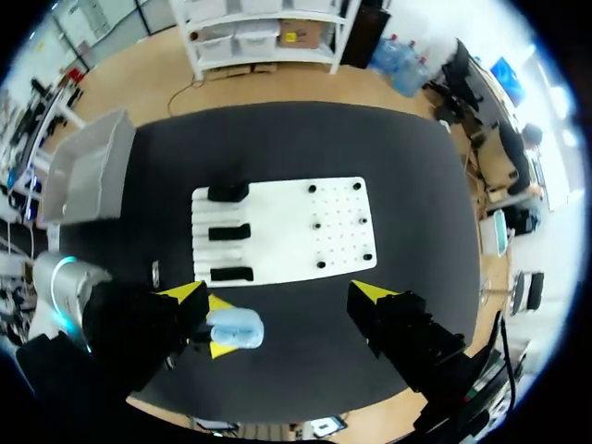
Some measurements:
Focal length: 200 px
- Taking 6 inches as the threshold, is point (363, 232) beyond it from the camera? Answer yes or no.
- yes
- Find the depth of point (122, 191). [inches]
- 11.9 inches
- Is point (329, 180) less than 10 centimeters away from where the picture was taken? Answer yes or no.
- no
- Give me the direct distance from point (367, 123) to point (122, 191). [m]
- 0.536 meters
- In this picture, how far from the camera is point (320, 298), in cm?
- 28.6 centimeters
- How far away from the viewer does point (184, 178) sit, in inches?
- 12.4 inches
